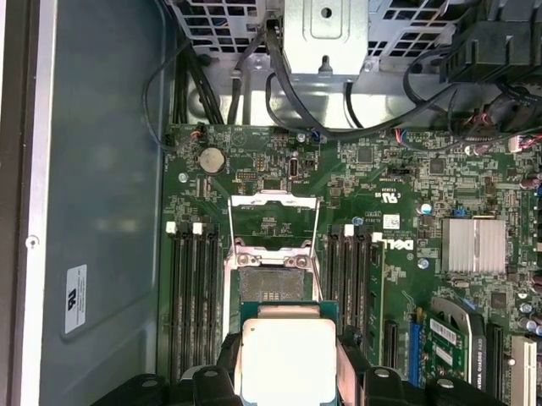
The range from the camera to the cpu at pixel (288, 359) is 15.0 centimetres.
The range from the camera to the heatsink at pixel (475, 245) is 25.8 centimetres.
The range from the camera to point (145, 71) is 23.6 centimetres.
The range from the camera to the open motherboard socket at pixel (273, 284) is 26.7 centimetres.
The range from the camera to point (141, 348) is 24.9 centimetres.
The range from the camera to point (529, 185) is 26.6 centimetres.
